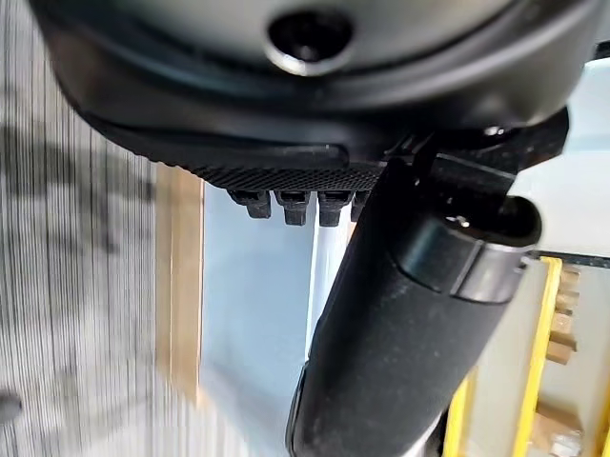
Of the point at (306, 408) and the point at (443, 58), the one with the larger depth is the point at (306, 408).
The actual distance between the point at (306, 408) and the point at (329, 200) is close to 0.100 m.
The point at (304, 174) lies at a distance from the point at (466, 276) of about 0.055 m.
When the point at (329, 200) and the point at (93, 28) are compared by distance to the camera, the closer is the point at (93, 28).
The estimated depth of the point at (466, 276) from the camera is 0.061 m.
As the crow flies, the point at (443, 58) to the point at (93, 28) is 0.052 m.
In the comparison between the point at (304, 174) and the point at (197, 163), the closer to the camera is the point at (197, 163).
